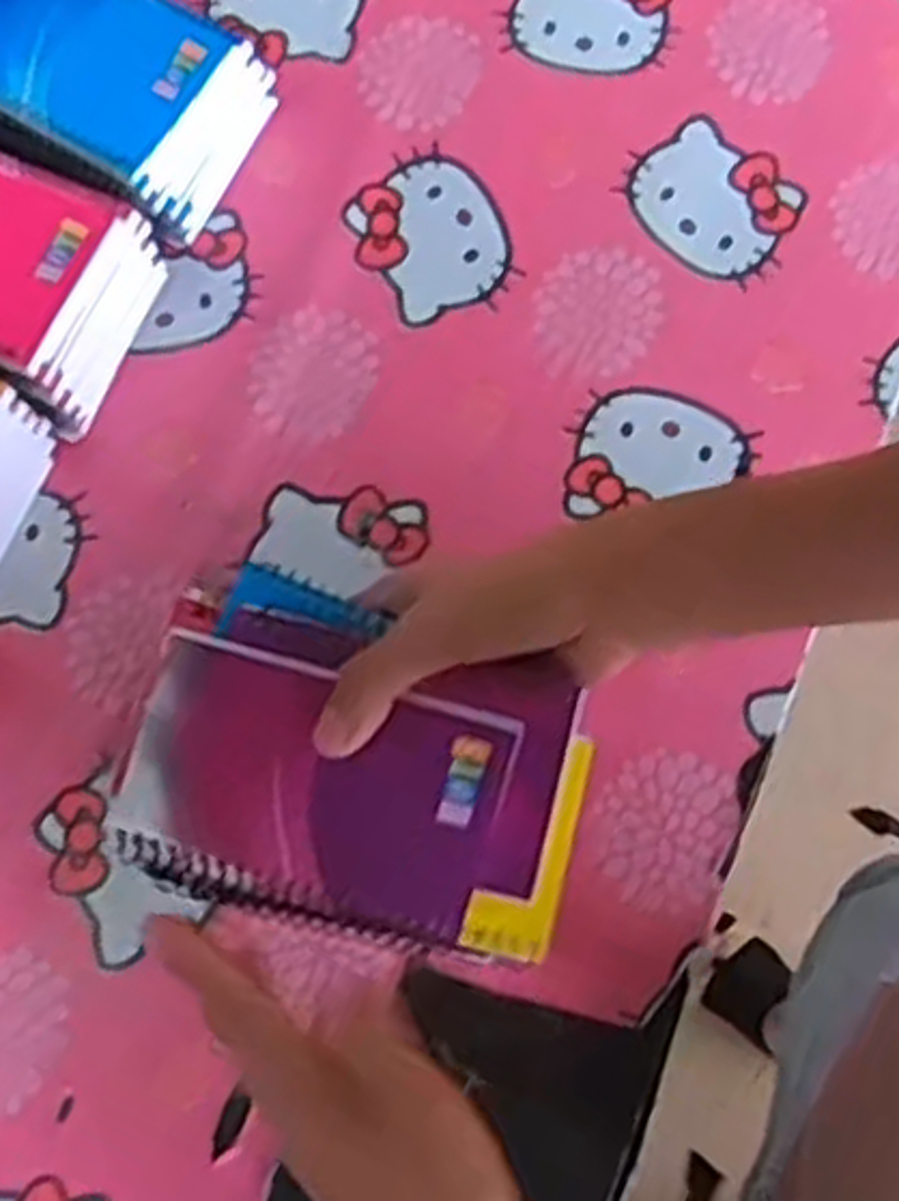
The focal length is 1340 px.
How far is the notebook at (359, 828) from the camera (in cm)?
47.9
